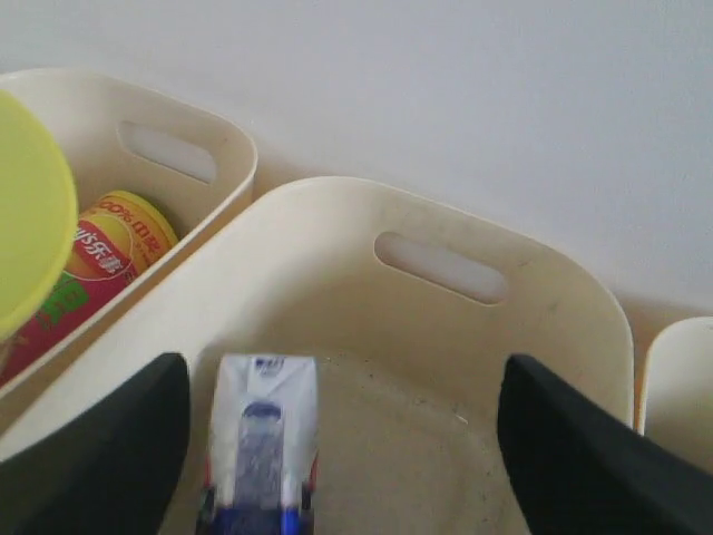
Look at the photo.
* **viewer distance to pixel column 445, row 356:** 0.33 metres
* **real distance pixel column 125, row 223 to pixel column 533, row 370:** 0.31 metres
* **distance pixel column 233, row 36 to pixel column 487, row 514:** 0.30 metres
